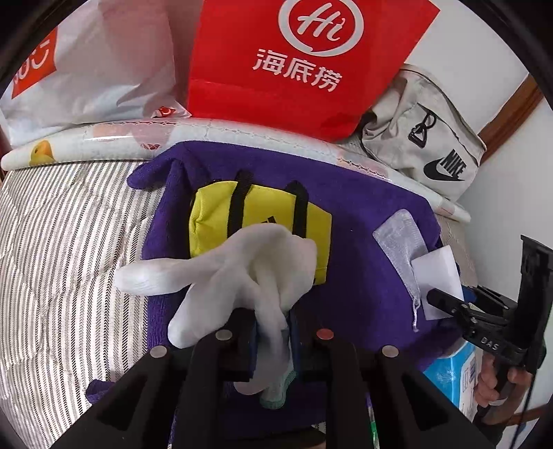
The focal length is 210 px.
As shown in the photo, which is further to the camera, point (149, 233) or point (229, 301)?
point (149, 233)

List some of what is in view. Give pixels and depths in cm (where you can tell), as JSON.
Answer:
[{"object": "white plastic bag", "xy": [93, 69]}, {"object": "small yellow pouch", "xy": [249, 214], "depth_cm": 15.0}, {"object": "sponge", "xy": [437, 273], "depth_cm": 18.7}, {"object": "grey Nike bag", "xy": [425, 145], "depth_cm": 23.8}, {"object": "red paper bag", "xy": [304, 59], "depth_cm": 15.7}, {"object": "white glove", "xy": [242, 263], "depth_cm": 9.9}]

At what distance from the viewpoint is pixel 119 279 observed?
8.1 cm

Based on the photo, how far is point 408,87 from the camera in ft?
0.637

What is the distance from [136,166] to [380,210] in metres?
0.272

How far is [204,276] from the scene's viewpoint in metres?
0.092

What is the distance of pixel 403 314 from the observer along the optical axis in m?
0.187

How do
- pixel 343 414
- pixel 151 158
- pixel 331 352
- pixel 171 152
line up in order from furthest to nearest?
pixel 151 158, pixel 171 152, pixel 331 352, pixel 343 414

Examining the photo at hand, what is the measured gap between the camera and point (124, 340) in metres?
0.109

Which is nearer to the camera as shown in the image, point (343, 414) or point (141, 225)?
point (343, 414)

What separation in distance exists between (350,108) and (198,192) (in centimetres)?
21.9

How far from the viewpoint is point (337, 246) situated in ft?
0.641

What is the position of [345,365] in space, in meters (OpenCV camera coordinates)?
(0.025, 0.043, 0.060)

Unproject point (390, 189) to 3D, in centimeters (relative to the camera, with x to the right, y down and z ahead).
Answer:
(14.5, -6.2, 22.8)

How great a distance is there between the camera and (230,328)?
0.280 ft

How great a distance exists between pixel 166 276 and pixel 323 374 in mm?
74

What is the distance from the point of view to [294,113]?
22.4 centimetres

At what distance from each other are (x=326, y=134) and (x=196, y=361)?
28.8 cm
